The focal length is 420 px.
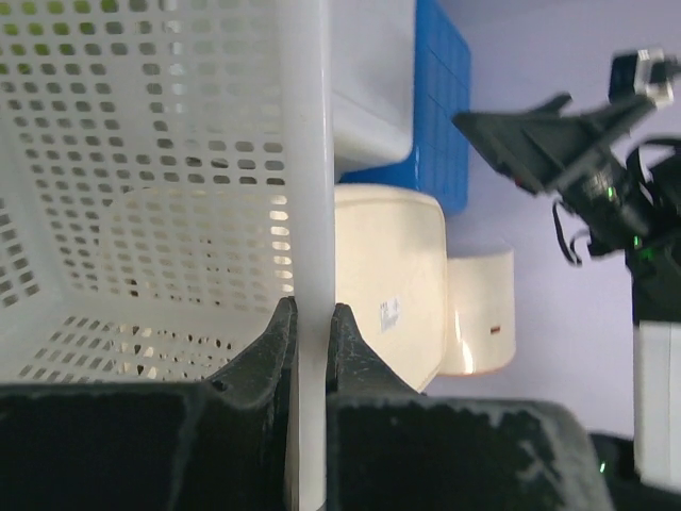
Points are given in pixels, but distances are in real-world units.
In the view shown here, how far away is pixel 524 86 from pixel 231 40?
0.805 m

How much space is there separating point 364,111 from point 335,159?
8.0 cm

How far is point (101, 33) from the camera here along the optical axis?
0.184 metres

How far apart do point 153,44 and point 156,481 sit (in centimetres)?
19.4

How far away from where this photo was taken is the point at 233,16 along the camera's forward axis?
172mm

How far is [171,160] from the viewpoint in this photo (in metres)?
0.207

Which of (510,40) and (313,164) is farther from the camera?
(510,40)

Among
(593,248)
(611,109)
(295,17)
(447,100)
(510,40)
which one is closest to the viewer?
(295,17)

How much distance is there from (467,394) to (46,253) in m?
0.818

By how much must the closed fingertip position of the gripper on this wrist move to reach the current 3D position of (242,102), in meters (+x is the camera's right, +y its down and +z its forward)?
(-0.045, -0.089, 0.037)

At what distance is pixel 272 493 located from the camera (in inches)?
3.22

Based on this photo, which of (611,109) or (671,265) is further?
(671,265)

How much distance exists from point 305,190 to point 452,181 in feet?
2.245

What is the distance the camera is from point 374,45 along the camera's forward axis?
1.552ft

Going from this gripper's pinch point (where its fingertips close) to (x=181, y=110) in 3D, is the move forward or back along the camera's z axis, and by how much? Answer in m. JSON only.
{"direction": "forward", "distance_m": 0.044}

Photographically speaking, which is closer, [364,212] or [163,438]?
[163,438]

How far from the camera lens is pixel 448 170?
74.0cm

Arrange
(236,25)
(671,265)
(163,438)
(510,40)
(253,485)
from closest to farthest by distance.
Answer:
(163,438) < (253,485) < (236,25) < (671,265) < (510,40)

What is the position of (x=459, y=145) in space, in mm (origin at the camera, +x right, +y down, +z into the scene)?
(227, -214, 789)

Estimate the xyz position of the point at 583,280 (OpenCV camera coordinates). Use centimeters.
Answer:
(44.9, 4.1, 76.0)

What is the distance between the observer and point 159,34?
0.179 metres

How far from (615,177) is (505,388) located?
0.573 metres

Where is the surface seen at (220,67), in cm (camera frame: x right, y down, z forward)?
(-5.2, -8.3, 18.1)

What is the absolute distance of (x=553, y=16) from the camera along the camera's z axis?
31.23 inches

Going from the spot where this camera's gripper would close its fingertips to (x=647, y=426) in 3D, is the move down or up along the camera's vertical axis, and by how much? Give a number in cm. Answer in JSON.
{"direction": "down", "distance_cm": 15.2}

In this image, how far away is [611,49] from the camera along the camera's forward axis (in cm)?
74.3

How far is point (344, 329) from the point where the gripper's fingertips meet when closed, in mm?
38
